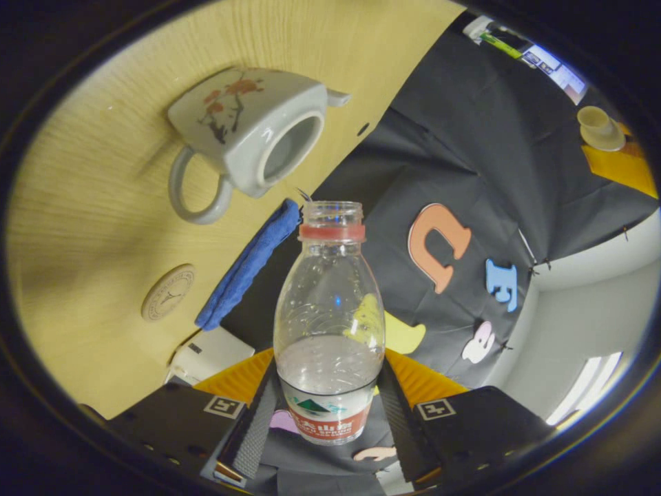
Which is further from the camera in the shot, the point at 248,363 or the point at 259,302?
the point at 259,302

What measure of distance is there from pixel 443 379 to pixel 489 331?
1.13m

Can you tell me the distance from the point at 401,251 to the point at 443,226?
24.6cm

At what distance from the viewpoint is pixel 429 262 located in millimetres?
765

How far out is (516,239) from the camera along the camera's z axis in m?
0.93

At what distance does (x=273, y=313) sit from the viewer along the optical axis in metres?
0.61

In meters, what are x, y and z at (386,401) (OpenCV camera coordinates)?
(0.030, 0.094, 0.088)

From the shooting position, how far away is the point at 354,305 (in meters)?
0.10

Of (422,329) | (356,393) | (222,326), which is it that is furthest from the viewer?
(422,329)

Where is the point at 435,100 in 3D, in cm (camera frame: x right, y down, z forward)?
(38.8, -63.0, 57.3)

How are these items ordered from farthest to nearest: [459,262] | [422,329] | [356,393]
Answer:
[459,262]
[422,329]
[356,393]

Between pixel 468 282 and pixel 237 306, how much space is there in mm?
908

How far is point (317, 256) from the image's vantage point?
0.11 meters

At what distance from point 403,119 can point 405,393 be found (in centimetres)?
108.7

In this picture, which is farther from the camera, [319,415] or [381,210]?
[381,210]

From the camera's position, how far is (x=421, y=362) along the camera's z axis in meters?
0.70

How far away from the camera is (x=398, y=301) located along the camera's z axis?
70.5 centimetres

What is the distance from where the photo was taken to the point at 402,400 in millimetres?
72

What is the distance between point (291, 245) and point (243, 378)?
0.57 m

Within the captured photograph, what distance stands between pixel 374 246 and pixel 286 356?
633 millimetres

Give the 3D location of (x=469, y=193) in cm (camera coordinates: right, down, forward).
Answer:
(65.3, -29.8, 86.2)

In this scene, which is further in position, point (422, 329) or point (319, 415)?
point (422, 329)

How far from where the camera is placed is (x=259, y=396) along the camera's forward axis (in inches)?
3.00
